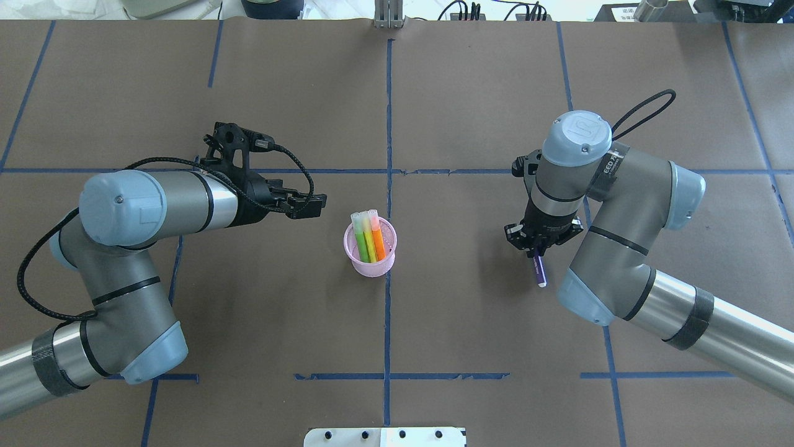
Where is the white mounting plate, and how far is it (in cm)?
(316, 436), 71.0 cm
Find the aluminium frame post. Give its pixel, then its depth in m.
(388, 13), 0.994 m
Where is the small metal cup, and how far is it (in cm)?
(646, 10), 107.6 cm
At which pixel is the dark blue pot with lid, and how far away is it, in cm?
(255, 9), 111.1 cm
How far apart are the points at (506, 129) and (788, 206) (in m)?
0.58
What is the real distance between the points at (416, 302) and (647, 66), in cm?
76.5
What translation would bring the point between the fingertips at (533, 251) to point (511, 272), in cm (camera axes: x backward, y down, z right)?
0.5, 3.9, -4.4
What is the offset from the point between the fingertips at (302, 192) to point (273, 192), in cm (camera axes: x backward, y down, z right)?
9.2, 0.7, -2.1
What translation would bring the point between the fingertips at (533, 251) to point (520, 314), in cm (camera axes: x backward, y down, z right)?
3.2, 11.3, -3.4
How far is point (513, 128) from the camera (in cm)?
93.8
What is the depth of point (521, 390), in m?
0.75
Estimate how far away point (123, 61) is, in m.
0.99
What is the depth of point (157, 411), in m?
0.73
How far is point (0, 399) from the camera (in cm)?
45.6
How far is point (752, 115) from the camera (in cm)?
95.0
